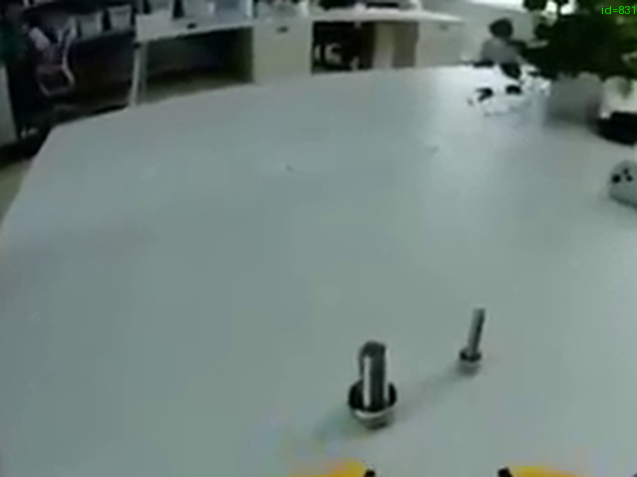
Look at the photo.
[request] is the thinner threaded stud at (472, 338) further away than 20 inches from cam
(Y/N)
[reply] N
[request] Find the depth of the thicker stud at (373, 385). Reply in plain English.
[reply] In this image, the depth of the thicker stud at (373, 385) is roughly 11.6 inches.
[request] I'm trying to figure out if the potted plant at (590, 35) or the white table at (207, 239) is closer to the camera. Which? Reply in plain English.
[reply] From the camera's viewpoint, the closer of the potted plant at (590, 35) and the white table at (207, 239) is the white table.
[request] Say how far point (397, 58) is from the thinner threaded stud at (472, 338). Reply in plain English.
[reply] The distance separating point (397, 58) and the thinner threaded stud at (472, 338) is roughly 143.2 inches.
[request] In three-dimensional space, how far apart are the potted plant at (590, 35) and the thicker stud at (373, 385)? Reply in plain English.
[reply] A straight line from the potted plant at (590, 35) to the thicker stud at (373, 385) would be 36.2 inches long.
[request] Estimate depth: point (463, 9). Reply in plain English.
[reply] The depth at point (463, 9) is 153.6 inches.
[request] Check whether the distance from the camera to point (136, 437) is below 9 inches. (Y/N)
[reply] N
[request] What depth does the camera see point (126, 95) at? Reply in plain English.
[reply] The camera is separated from point (126, 95) by 169.2 inches.
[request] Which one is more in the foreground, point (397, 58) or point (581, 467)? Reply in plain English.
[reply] Looking at point (397, 58) and point (581, 467), what sits nearer the lens is point (581, 467).
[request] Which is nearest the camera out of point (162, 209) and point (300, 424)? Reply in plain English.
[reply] Between point (162, 209) and point (300, 424), the one closer to the camera is point (300, 424).
